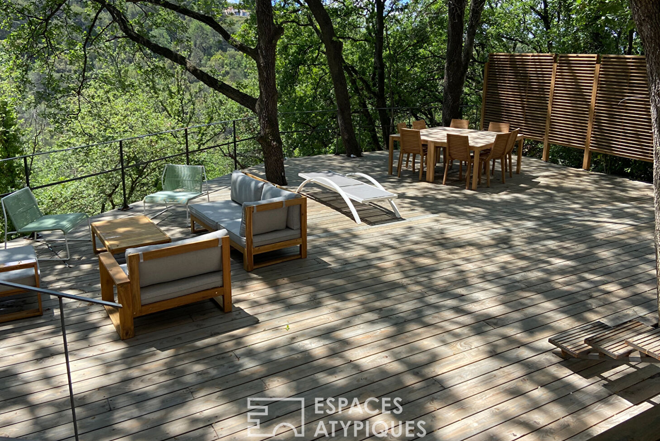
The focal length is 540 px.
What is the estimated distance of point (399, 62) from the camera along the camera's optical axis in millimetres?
17368

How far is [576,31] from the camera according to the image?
13957mm

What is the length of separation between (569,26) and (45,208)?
18.8m

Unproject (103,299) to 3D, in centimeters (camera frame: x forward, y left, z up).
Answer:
(469, 195, -68)

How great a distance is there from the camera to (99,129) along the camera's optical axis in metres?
22.6

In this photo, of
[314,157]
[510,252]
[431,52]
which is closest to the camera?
[510,252]

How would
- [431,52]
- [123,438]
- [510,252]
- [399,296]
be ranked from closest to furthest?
[123,438] → [399,296] → [510,252] → [431,52]

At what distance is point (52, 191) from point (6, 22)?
1254 cm

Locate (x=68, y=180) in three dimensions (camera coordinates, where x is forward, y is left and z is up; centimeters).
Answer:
(683, 328, 50)

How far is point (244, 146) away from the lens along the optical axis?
25.3 meters

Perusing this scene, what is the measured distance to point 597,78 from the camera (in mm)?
9491

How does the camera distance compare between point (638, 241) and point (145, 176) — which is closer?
point (638, 241)

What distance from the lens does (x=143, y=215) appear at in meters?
7.02

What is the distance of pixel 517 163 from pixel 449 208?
307 cm

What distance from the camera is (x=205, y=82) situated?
10211mm

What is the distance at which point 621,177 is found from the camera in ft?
31.5

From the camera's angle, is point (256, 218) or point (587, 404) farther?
point (256, 218)

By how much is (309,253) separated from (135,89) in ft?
34.7

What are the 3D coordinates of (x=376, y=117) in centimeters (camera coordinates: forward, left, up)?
(1917, -164, 365)

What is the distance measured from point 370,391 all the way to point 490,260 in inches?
109

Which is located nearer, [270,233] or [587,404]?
[587,404]

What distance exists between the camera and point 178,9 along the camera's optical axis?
10.0 m

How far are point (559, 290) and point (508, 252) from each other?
3.40ft
